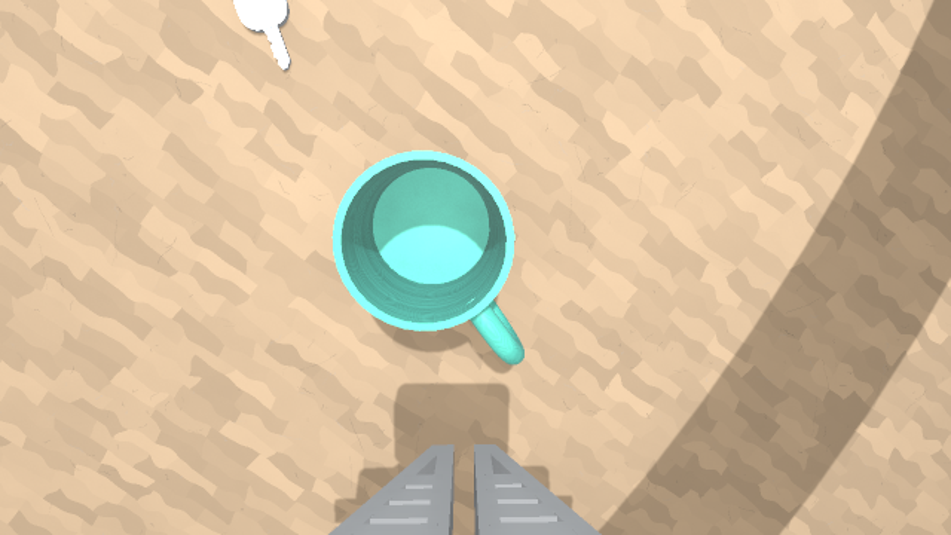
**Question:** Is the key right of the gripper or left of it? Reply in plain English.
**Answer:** Left, judging by the image.

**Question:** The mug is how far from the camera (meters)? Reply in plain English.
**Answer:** Approximately 0.25 meters.

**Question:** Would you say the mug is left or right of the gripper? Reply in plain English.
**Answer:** The answer is left.

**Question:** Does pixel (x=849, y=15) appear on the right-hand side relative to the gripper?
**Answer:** yep

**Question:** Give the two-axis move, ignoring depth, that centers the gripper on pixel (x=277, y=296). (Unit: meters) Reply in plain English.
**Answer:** Move 0.10 meters to the left and 0.00 meters up.

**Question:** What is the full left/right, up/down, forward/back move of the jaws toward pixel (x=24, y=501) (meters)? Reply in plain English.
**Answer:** Head 0.24 meters to the left, 0.11 meters down and 0.16 meters forward.

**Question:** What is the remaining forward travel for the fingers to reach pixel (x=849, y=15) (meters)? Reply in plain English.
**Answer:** That'd be 0.16 meters.

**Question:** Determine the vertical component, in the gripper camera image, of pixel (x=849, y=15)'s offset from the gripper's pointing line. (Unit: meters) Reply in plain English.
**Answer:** Go 0.15 meters up.

